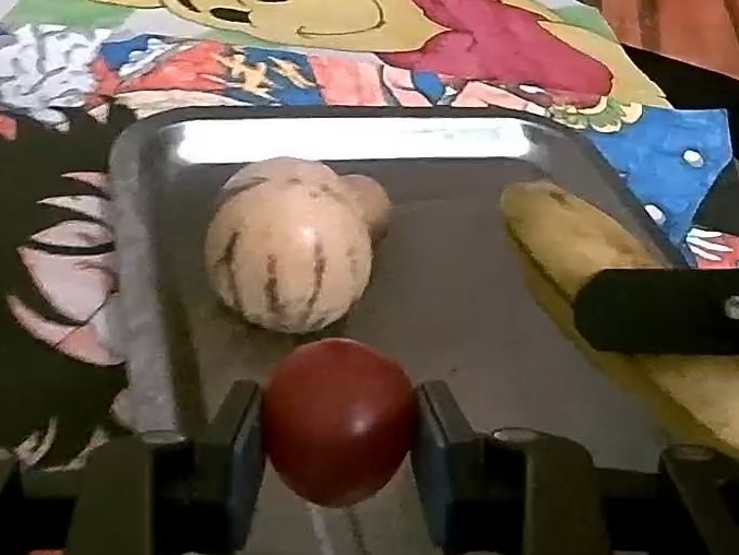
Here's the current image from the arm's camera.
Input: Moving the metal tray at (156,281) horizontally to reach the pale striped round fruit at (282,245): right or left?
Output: right
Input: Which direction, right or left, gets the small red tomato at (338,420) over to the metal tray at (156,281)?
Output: left
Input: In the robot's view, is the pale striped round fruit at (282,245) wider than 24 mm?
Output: Yep.
